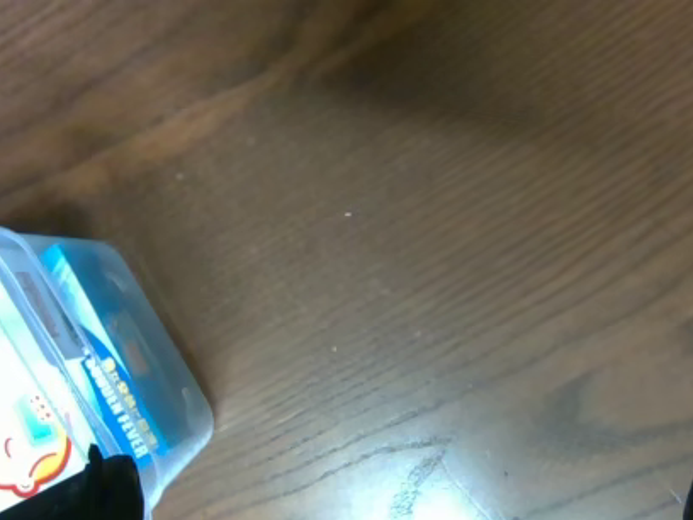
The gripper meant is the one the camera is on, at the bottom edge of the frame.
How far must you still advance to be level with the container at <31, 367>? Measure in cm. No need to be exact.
10
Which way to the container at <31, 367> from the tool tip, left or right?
left
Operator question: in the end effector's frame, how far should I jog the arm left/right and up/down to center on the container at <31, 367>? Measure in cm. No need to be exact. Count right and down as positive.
[-14, 3]
